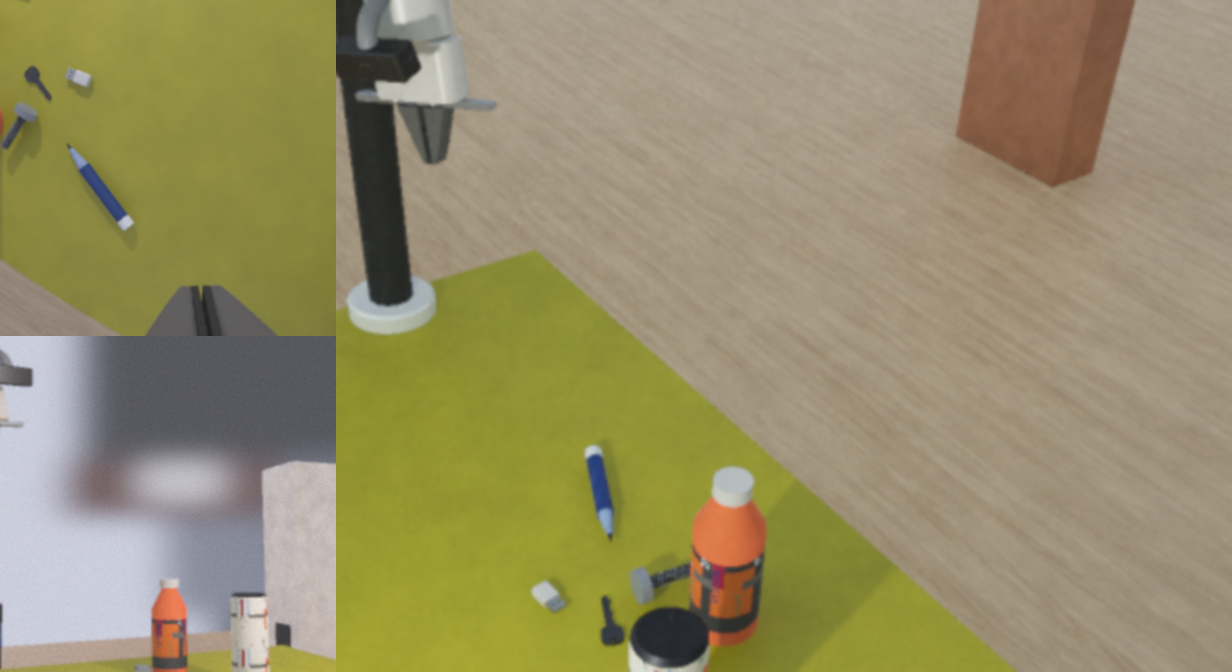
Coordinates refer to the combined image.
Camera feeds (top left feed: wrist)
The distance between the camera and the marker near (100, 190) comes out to 16 inches.
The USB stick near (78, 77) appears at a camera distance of 16 inches.
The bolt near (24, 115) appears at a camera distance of 16 inches.
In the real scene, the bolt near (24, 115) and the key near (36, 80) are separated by 2 inches, point to point.
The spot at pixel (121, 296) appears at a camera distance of 17 inches.
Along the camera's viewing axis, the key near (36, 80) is 16 inches out.
